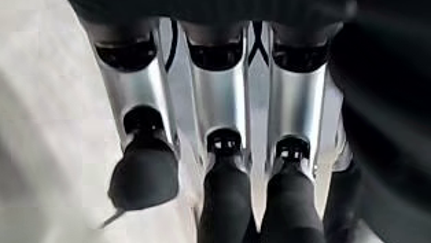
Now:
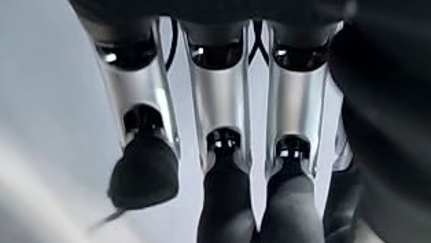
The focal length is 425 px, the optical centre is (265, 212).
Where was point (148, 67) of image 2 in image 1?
on the gripper
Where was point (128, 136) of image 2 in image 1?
on the gripper
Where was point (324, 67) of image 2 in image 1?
on the gripper
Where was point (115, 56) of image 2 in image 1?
on the gripper
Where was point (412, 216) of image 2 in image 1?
on the gripper
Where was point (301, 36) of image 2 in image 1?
on the gripper
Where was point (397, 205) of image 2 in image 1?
on the gripper
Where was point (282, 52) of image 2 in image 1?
on the gripper
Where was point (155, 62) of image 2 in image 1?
on the gripper
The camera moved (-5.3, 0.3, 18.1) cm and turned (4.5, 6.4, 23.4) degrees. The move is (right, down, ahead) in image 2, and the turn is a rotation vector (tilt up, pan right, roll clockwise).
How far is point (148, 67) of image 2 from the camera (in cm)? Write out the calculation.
In image 1: it moves with the camera, so can't triangulate
Depth by eye ≈ 12.5 cm
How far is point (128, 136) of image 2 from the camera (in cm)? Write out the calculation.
In image 1: it moves with the camera, so can't triangulate
Depth by eye ≈ 13.4 cm
